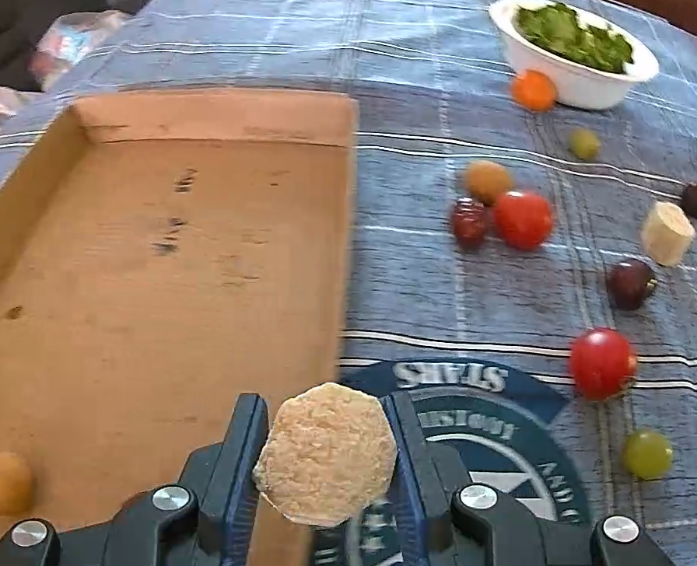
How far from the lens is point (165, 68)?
37.2 centimetres

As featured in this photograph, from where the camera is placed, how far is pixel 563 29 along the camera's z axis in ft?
1.085

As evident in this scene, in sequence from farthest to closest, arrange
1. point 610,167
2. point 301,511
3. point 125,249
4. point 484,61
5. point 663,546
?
point 484,61 → point 610,167 → point 125,249 → point 663,546 → point 301,511

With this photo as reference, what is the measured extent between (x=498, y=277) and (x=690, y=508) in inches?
6.16

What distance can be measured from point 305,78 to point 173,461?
29.6cm

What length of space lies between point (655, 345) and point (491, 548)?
0.204 metres

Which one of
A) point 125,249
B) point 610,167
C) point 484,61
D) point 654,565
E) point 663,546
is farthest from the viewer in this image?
point 484,61

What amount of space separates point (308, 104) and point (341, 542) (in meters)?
0.241

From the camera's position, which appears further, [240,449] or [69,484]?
[69,484]

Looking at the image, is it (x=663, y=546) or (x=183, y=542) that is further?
(x=663, y=546)

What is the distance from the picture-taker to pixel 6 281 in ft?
0.752

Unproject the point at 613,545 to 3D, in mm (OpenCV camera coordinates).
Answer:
(45, 44, 63)

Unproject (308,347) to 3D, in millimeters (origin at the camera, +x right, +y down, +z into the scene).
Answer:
(-18, 29, 213)

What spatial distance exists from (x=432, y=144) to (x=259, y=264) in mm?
148

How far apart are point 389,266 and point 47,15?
116.1 centimetres

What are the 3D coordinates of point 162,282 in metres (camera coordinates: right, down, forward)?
(-0.094, 0.000, 0.232)

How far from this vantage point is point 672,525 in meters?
0.159

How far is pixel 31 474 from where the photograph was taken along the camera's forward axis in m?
0.158

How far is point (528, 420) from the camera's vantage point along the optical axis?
194 mm

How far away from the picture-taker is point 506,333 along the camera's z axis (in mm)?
221

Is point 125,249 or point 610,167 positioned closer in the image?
point 125,249

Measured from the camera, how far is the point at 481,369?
20.9cm

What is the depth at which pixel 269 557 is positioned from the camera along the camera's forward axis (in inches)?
6.18
